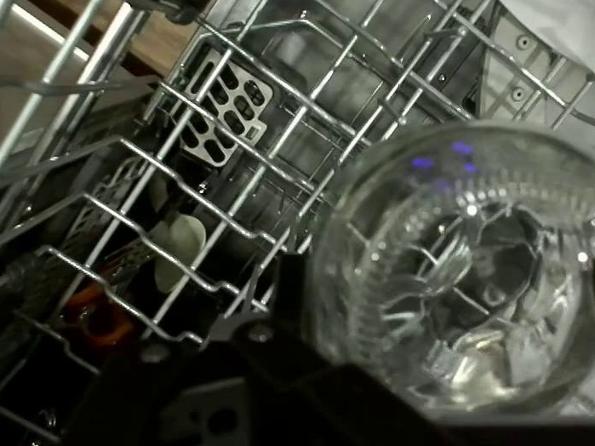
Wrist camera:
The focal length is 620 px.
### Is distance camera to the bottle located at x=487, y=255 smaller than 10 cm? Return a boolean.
False

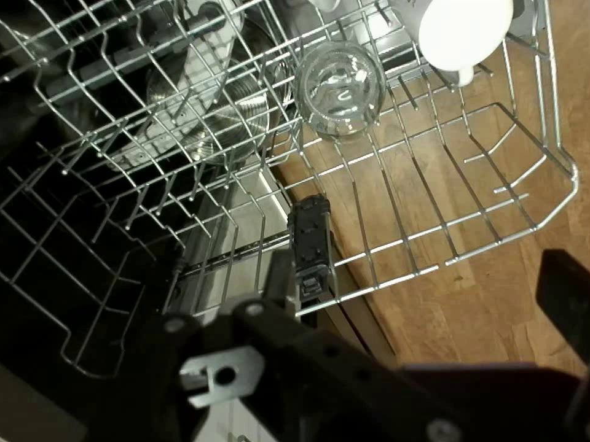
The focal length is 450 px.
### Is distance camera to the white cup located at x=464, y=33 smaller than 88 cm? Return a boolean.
True

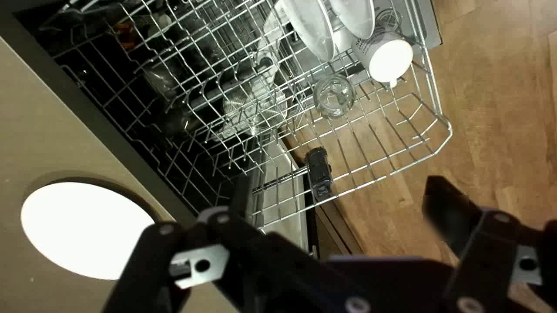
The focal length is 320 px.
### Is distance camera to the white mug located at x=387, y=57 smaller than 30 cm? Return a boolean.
False

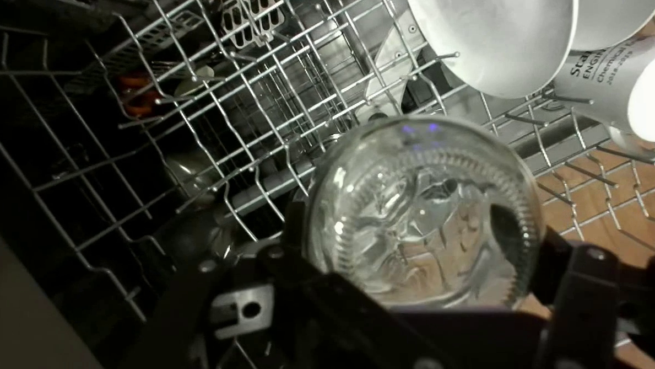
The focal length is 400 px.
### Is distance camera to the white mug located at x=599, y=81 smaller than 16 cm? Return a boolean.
False

